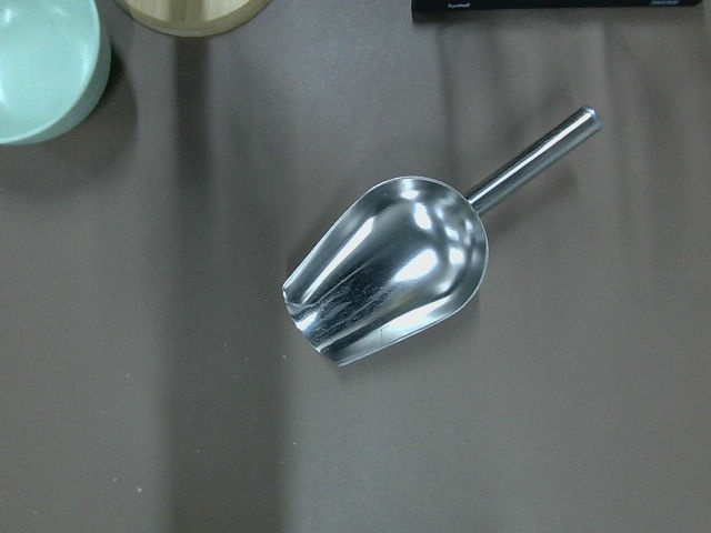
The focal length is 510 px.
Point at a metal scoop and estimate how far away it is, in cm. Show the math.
Location: (398, 265)
Edge pixels: (424, 177), (478, 284)
Apparent size = √((478 − 424)² + (284 − 177)²) = 120 px
True size ≈ 7.9 cm
Depth = focal length × true size ÷ apparent size = 510 × 7.9 ÷ 120 = 33.6 cm
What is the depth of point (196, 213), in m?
0.381
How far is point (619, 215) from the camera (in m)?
0.377
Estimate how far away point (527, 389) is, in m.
0.376
